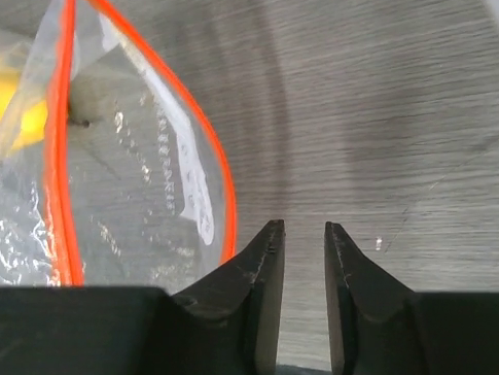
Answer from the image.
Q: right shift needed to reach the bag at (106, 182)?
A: No
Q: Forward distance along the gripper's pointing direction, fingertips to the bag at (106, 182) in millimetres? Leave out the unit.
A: 98
